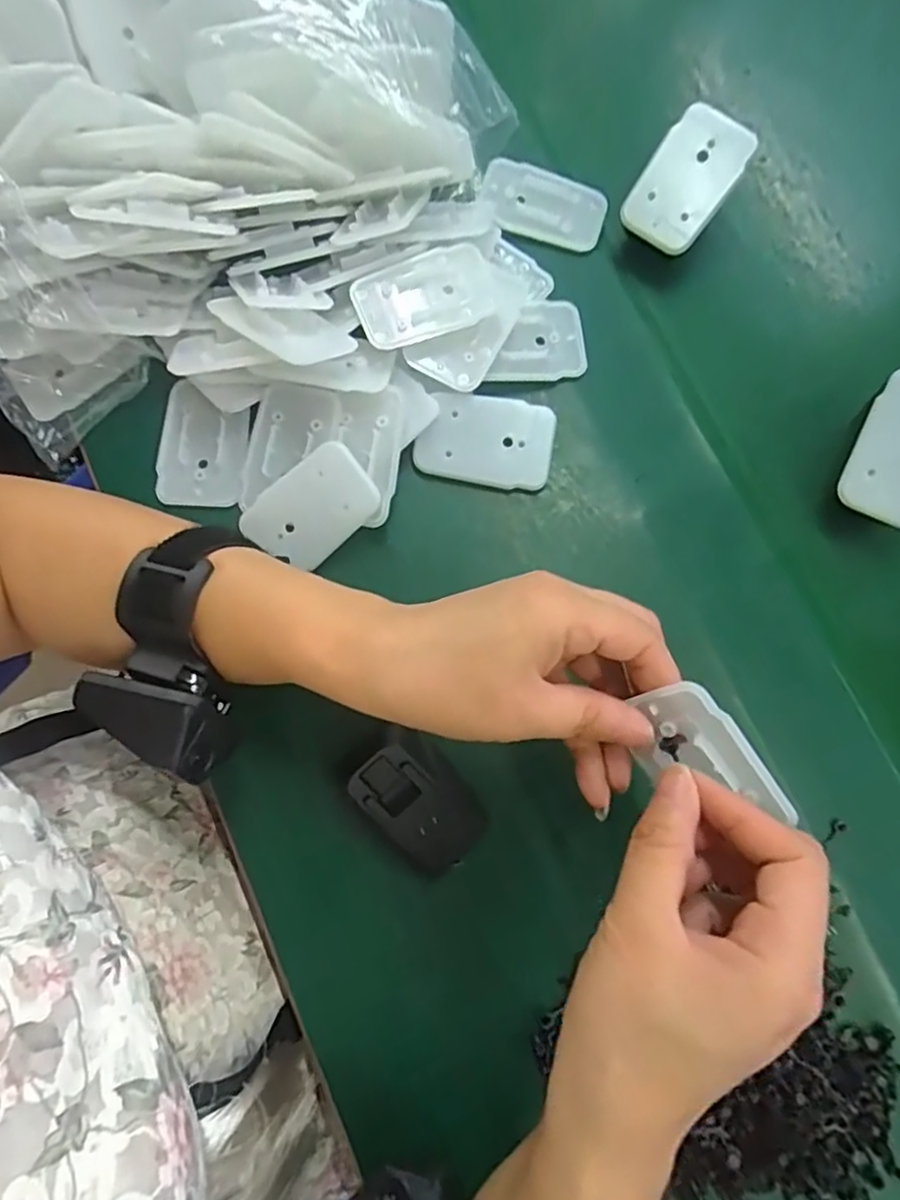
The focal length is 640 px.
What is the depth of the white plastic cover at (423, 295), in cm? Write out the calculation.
Edge pixels: (360, 324), (490, 272)
Real size ≈ 7.0 cm
Apparent size = sqrt((490 - 360)^2 + (324 - 272)^2) = 140 px
Distance = focal length * real size / apparent size = 640 * 7.0 / 140 = 32.0 cm
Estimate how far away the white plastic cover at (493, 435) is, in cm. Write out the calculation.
Edge pixels: (413, 443), (550, 465)
Real size ≈ 7.0 cm
Apparent size = sqrt((550 - 413)^2 + (465 - 443)^2) = 139 px
Distance = focal length * real size / apparent size = 640 * 7.0 / 139 = 32.2 cm
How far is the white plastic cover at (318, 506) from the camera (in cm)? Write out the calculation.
Edge pixels: (264, 550), (359, 464)
Real size ≈ 6.3 cm
Apparent size = sqrt((359 - 264)^2 + (550 - 464)^2) = 128 px
Distance = focal length * real size / apparent size = 640 * 6.3 / 128 = 31.5 cm
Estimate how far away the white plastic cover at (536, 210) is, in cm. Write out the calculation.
Edge pixels: (481, 186), (603, 224)
Real size ≈ 7.0 cm
Apparent size = sqrt((603 - 481)^2 + (224 - 186)^2) = 128 px
Distance = focal length * real size / apparent size = 640 * 7.0 / 128 = 35.0 cm
